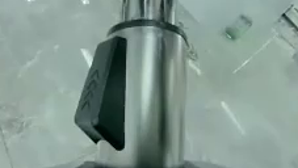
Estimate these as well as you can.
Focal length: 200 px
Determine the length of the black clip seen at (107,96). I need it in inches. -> 1.9 inches.
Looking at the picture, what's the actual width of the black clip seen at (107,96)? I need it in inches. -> 0.8 inches.
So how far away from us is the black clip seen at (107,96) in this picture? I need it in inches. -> 3.6 inches.
